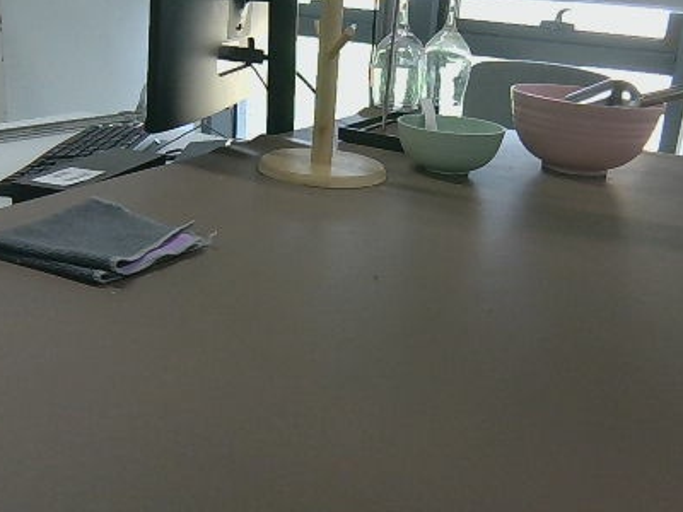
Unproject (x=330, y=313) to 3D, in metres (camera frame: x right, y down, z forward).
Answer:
(-0.008, 0.039, 0.546)

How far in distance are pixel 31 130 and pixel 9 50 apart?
3.170ft

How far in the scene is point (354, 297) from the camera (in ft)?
1.889

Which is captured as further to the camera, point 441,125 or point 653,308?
point 441,125

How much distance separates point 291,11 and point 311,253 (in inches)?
23.56

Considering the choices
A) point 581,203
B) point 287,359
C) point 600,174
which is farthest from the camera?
point 600,174

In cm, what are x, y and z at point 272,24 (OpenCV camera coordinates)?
(-10.0, -33.5, 115.3)

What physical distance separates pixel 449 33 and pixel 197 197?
572mm

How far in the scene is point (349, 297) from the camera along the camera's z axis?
1.886 ft

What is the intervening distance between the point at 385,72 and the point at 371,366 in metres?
0.835

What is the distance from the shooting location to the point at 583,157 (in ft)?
3.242

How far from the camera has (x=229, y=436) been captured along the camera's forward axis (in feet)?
1.289

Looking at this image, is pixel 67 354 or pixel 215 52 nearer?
pixel 67 354

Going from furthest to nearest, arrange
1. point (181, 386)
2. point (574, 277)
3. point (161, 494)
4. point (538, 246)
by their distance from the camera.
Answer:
point (538, 246)
point (574, 277)
point (181, 386)
point (161, 494)

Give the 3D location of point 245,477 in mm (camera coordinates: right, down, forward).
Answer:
(-44, 100, 362)

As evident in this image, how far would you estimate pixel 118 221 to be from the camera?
66.4 cm

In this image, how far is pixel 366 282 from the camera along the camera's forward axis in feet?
1.992

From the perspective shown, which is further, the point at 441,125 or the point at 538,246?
the point at 441,125

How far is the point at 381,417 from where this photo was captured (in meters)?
0.420

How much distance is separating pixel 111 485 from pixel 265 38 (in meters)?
1.038

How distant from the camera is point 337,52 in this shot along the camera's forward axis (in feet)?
2.892

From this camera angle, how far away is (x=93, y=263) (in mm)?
572
